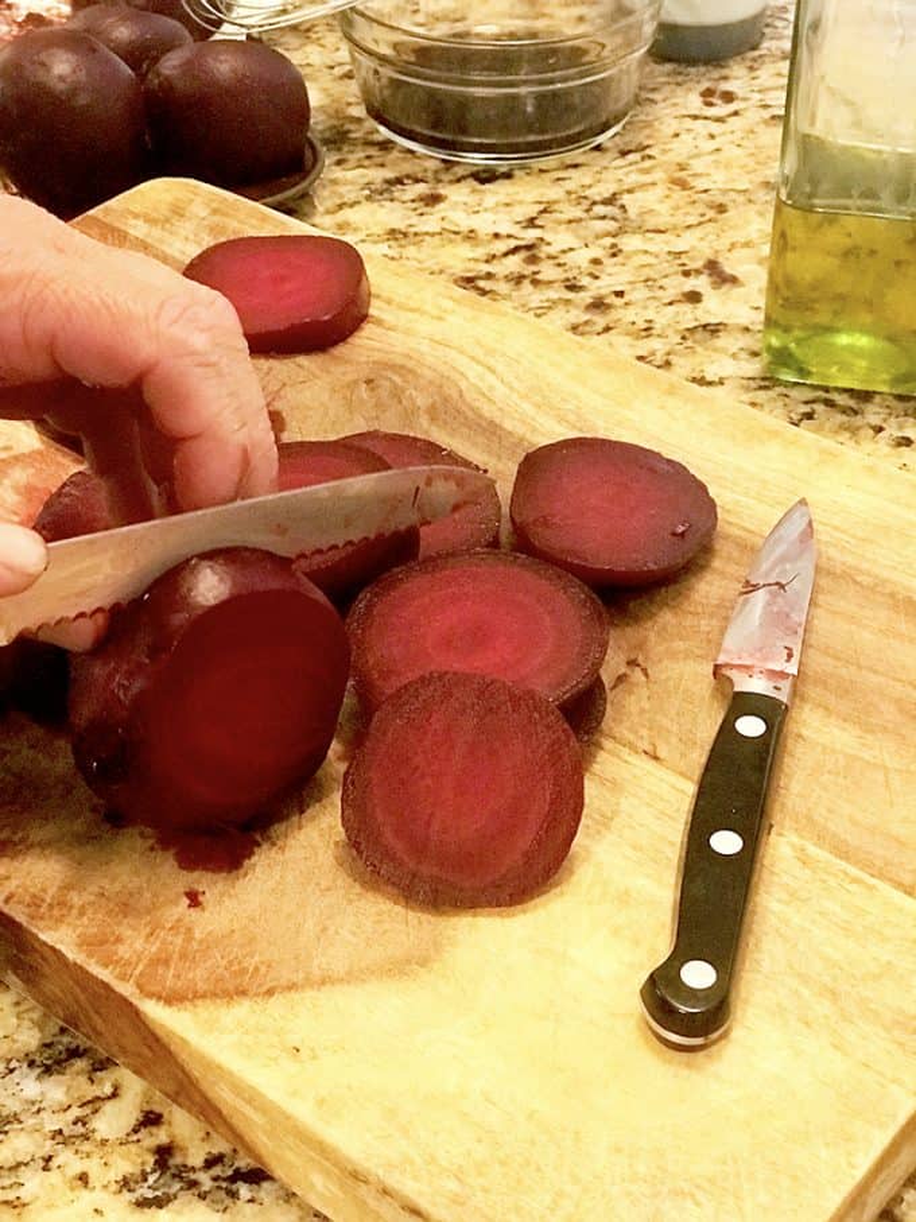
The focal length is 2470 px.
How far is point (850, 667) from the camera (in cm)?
74.7
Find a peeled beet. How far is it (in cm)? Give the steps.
Pixel: (210, 694)
Opposite edges: (108, 802), (313, 586)
Size in the image = sqrt((313 - 108)^2 + (802 - 586)^2) = 298 px
True size: about 8.1 cm
Depth = focal length * true size / size in the image = 2470 * 8.1 / 298 = 67.1 cm
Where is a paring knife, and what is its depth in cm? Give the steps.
Pixel: (733, 791)
Opposite edges: (680, 1046), (802, 500)
Size in the image = sqrt((802 - 680)^2 + (1046 - 500)^2) = 559 px
True size: about 15.4 cm
Depth = focal length * true size / size in the image = 2470 * 15.4 / 559 = 68.0 cm
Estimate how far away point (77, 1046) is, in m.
0.677
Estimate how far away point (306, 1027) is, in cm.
64.0
